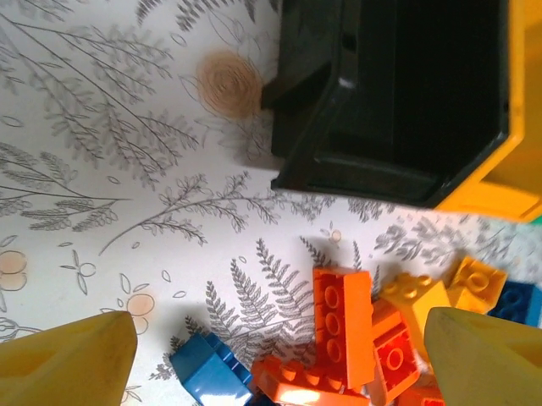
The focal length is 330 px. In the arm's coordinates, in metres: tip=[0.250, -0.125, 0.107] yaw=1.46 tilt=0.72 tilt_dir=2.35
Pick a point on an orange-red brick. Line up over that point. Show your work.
Orange-red brick: at (343, 326)
Where the gripper would land: (193, 282)
Error right in the picture ≈ 0.077 m
Error up in the picture ≈ -0.028 m
Picture right, in the arm's axes = (cos(yaw), sin(yaw)) = (cos(1.46), sin(1.46)) = (0.111, 0.994)
Picture up, in the arm's axes = (-sin(yaw), cos(yaw)) = (-0.994, 0.111)
Move = error right × picture right + error up × picture up = 0.077 × (0.111, 0.994) + (-0.028) × (-0.994, 0.111) = (0.036, 0.073) m
New position = tip + move = (0.250, -0.125) + (0.036, 0.073) = (0.286, -0.052) m
Distance to move = √(0.036² + 0.073²) = 0.081 m
Lined up before moving (within 0.02 m)? 0.081 ≥ 0.02, so no
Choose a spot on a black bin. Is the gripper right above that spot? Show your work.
Black bin: at (406, 93)
Where the gripper would land: (193, 282)
Error right in the picture ≈ 0.149 m
Error up in the picture ≈ 0.124 m
Picture right, in the arm's axes = (cos(yaw), sin(yaw)) = (cos(1.46), sin(1.46)) = (0.111, 0.994)
Picture up, in the arm's axes = (-sin(yaw), cos(yaw)) = (-0.994, 0.111)
Move = error right × picture right + error up × picture up = 0.149 × (0.111, 0.994) + 0.124 × (-0.994, 0.111) = (-0.107, 0.162) m
New position = tip + move = (0.250, -0.125) + (-0.107, 0.162) = (0.143, 0.037) m
Distance to move = √((-0.107)² + 0.162²) = 0.194 m
Lined up (within 0.02 m)? 0.194 ≥ 0.02, so no
